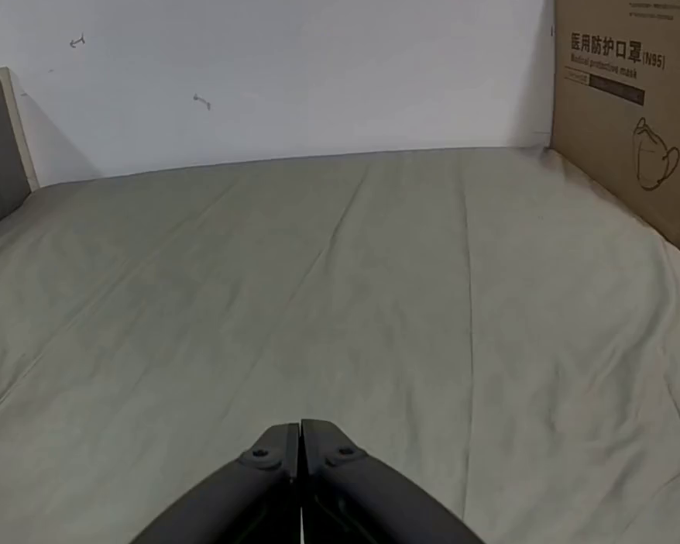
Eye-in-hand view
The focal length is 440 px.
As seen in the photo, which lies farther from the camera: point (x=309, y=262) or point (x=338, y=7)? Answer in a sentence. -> Point (x=338, y=7) is the farther one.
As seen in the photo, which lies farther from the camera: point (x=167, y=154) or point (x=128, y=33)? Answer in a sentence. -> Point (x=167, y=154) is the farther one.
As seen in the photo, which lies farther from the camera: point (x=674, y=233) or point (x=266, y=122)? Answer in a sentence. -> Point (x=266, y=122) is the farther one.
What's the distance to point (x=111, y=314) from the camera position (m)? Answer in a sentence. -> That's 0.542 m.
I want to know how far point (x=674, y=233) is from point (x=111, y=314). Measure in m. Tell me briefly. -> Estimated: 0.893 m.
